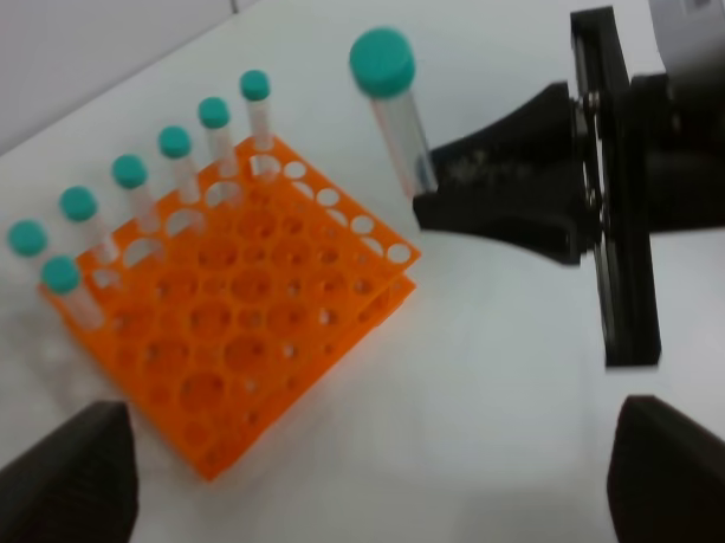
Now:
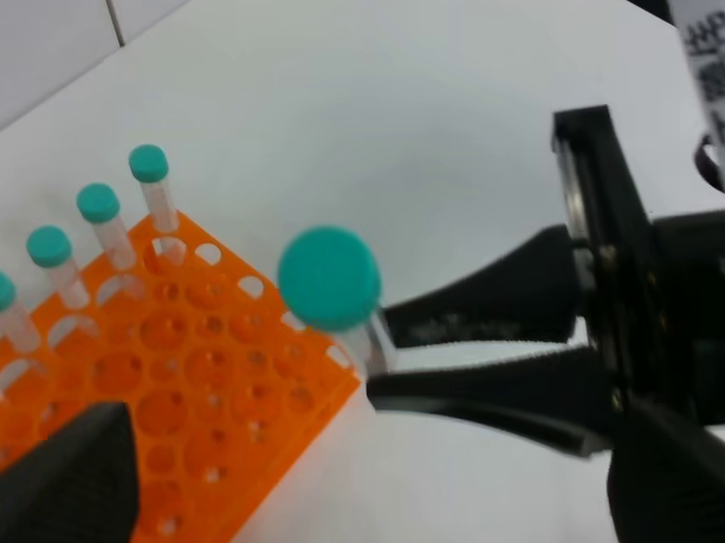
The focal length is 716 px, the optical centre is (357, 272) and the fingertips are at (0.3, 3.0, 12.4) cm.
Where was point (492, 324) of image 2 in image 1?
[511, 164]
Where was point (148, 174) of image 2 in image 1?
[254, 92]
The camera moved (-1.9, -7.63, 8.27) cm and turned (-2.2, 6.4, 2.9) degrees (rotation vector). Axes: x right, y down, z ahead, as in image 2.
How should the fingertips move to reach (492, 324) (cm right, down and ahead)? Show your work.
Same point in image 1: (511, 164)
Lens distortion: small
With the camera's turn undone = (511, 164) rotated by (2.2, -6.4, -2.9) degrees = (423, 132)
Shift in y = 132 - 324 = -192 px
Pixels from centre = 132 - 272 = -140 px
Depth = (focal length × move down - pixels from centre × move ahead) / shift = (716 × (-7.63) - (-140) × 8.27) / (-192) = (-5463.08 - (-1157.8)) / (-192) = -4305.28 / (-192) = 22.4 cm
Right of the camera = (x - centre x) × depth / focal length = (492 - 357) × 22.4 / 716 = 4.2 cm
Down from the camera = (y - centre y) × depth / focal length = (324 - 272) × 22.4 / 716 = 1.6 cm
From the fingertips = (right, down, depth) - fingertips = (4.2, 1.6, 22.4) - (0.3, 3.0, 12.4) = (3.9, -1.4, 10.0) cm
If I closed now, would that point be between the fingertips? no
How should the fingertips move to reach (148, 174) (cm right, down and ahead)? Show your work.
Same point in image 1: (254, 92)
Lens distortion: small
With the camera's turn undone = (254, 92) rotated by (2.2, -6.4, -2.9) degrees = (159, 66)
Shift in y = 66 - 174 = -108 px
Pixels from centre = 66 - 272 = -206 px
Depth = (focal length × move down - pixels from centre × move ahead) / shift = (716 × (-7.63) - (-206) × 8.27) / (-108) = (-5463.08 - (-1703.62)) / (-108) = -3759.46 / (-108) = 34.8 cm
Right of the camera = (x - centre x) × depth / focal length = (148 - 357) × 34.8 / 716 = -10.2 cm
Down from the camera = (y - centre y) × depth / focal length = (174 - 272) × 34.8 / 716 = -4.8 cm
From the fingertips = (right, down, depth) - fingertips = (-10.2, -4.8, 34.8) - (0.3, 3.0, 12.4) = (-10.5, -7.8, 22.4) cm
If I closed now, would that point be between the fingertips? no
